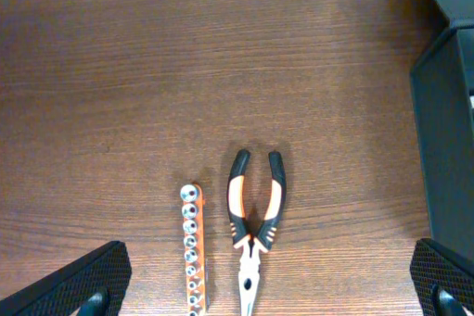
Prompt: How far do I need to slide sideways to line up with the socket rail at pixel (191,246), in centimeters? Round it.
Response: left by 7 centimeters

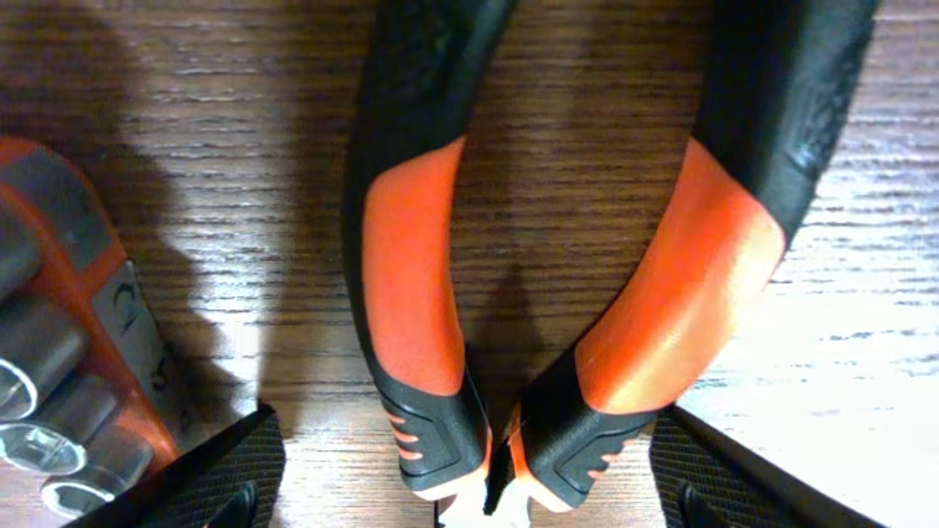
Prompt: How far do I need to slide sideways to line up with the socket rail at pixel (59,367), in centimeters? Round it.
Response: left by 6 centimeters

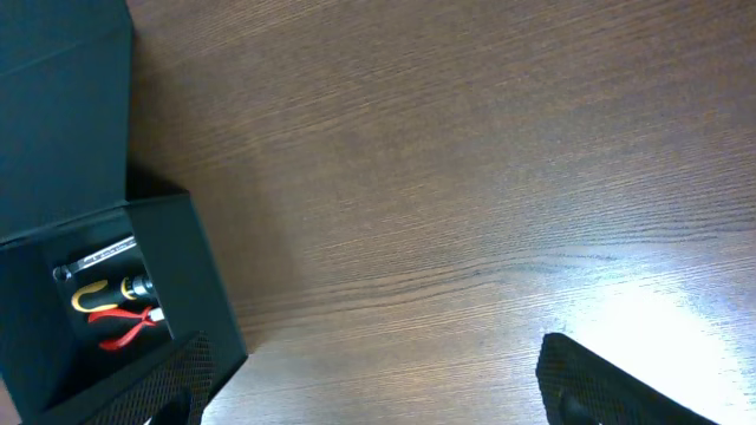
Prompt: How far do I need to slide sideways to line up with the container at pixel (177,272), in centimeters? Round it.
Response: left by 18 centimeters

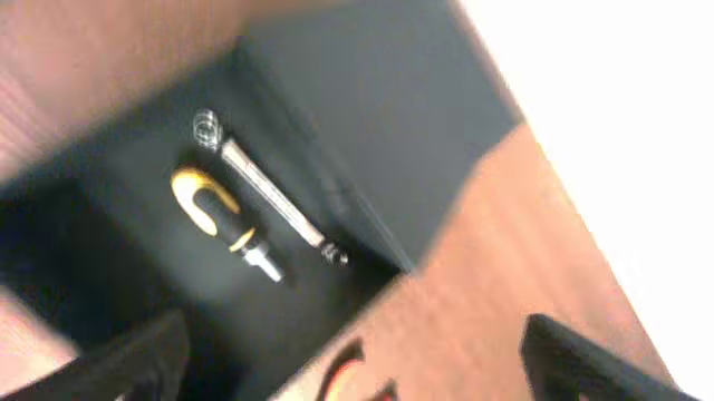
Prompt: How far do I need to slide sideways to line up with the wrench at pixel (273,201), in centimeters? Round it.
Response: left by 7 centimeters

